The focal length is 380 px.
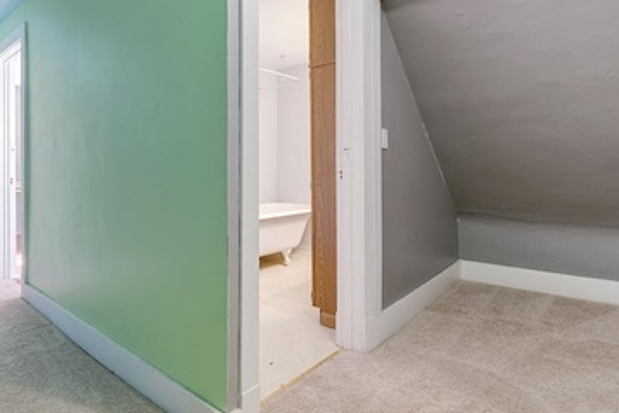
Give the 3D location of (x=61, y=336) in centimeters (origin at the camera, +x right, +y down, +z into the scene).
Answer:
(-140, 72, 199)

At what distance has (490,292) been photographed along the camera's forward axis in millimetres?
2956

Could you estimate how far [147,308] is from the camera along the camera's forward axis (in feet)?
5.03

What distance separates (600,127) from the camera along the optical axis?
2.14m

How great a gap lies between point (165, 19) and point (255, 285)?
107 cm

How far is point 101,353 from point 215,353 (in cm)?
84

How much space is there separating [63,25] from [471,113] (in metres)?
2.38

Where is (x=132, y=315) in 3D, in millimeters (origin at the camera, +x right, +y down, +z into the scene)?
(-793, 471, 1603)

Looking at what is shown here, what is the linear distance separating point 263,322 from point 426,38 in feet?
6.09

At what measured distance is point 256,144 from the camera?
1.33 m

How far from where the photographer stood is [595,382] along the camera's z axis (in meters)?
1.86

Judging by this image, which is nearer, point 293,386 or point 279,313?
point 293,386

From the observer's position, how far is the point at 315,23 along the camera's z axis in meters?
2.26

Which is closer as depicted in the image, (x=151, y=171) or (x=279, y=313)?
(x=151, y=171)

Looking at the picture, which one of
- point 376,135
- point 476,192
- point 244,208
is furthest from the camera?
point 476,192

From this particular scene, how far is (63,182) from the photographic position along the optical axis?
200 cm

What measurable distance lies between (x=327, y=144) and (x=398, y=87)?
0.51 metres

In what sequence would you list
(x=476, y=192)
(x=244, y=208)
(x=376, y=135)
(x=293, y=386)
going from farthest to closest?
1. (x=476, y=192)
2. (x=376, y=135)
3. (x=293, y=386)
4. (x=244, y=208)

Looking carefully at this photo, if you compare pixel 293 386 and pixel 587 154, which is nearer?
pixel 293 386

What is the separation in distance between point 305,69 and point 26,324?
383 cm

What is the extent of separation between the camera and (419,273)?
2.56m

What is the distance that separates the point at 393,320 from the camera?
2242 millimetres

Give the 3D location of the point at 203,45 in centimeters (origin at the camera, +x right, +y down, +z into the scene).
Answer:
(-38, -56, 125)
